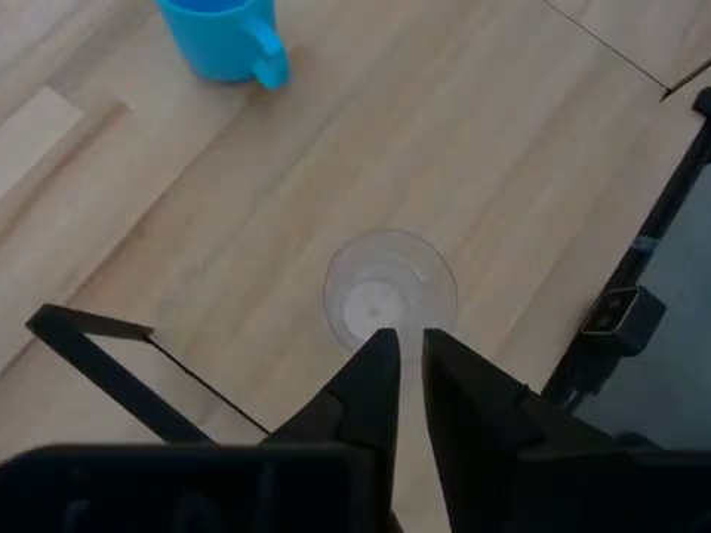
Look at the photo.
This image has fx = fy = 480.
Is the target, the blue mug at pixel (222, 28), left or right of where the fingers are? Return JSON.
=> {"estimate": "left"}
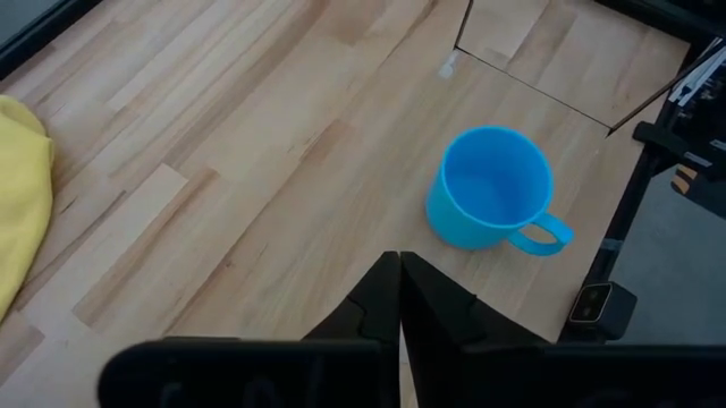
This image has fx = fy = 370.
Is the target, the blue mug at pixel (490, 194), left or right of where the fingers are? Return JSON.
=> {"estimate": "right"}
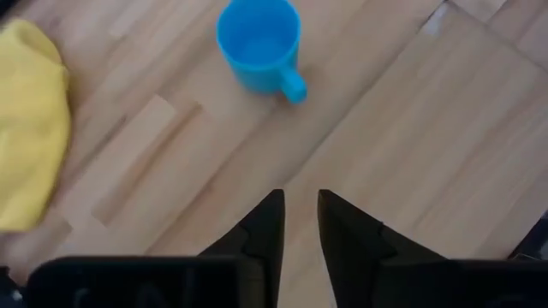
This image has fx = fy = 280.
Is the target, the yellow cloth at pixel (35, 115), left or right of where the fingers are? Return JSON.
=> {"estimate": "left"}
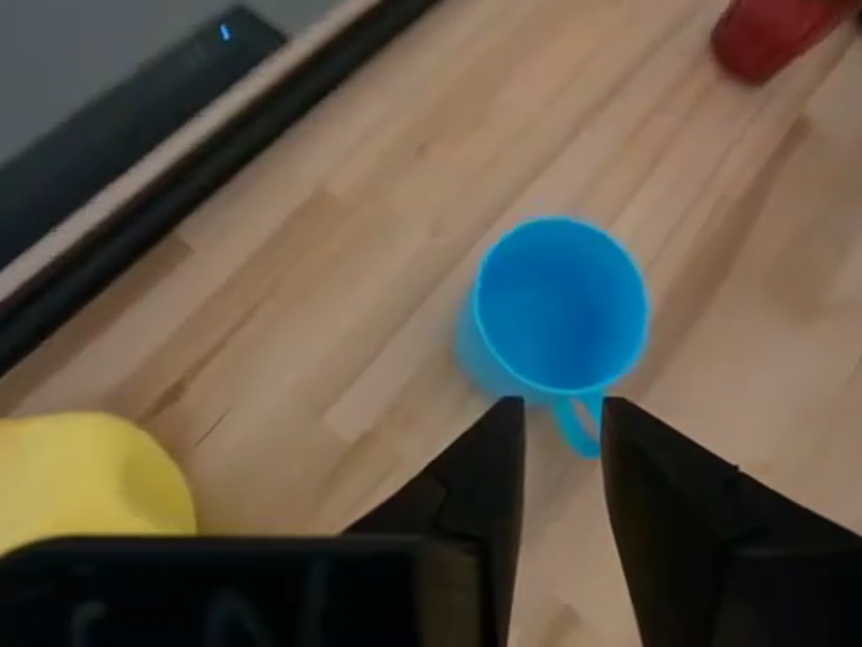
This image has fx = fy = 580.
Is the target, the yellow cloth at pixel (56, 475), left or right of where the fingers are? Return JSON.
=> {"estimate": "left"}
